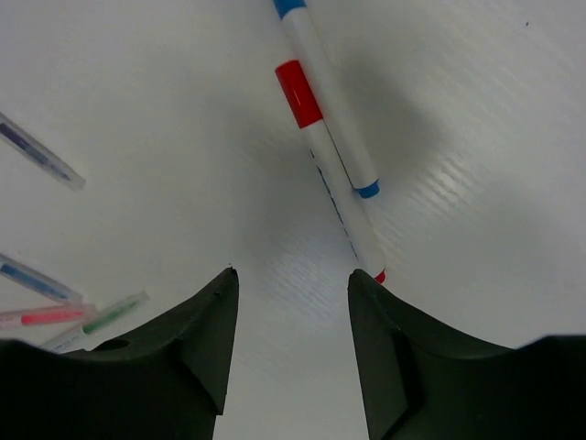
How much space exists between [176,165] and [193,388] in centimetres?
14.0

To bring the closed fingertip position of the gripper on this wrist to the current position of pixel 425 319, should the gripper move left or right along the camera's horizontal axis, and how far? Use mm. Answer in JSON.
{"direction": "right", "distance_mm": 35}

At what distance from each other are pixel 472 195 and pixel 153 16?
179mm

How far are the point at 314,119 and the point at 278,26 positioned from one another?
4.5cm

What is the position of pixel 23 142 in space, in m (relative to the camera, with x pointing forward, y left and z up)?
(0.204, 0.158, 0.047)

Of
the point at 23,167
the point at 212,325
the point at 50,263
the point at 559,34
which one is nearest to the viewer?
the point at 212,325

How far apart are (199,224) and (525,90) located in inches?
6.91

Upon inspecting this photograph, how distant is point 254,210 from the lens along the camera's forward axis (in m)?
0.199

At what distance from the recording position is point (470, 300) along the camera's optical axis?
198 millimetres

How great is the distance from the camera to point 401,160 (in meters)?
0.178

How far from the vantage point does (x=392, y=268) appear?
19.8 cm

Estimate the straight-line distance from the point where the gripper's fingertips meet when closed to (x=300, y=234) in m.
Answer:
0.053

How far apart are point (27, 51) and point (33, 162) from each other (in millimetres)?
60

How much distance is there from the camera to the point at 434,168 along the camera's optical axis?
0.579ft

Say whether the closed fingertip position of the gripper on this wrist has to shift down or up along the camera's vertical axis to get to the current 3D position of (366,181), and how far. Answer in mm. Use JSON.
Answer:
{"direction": "up", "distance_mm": 43}

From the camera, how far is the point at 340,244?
0.198 meters

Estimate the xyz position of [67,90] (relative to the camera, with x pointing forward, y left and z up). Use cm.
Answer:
(19.0, 12.4, 7.2)

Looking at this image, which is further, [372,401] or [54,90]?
[54,90]

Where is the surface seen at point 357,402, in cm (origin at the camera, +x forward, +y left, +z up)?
(23.5, -3.8, -11.7)

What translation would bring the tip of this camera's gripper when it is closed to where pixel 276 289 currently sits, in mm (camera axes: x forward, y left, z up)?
(65, 11, -17)

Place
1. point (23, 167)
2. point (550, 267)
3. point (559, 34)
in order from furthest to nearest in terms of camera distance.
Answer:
point (23, 167) > point (550, 267) > point (559, 34)

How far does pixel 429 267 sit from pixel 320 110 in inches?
3.97

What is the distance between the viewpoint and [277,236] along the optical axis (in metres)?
0.202

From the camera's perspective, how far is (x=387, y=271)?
0.199 metres

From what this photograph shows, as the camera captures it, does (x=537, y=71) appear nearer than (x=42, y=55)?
Yes

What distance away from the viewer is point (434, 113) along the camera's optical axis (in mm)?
168

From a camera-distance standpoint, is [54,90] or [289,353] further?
[289,353]
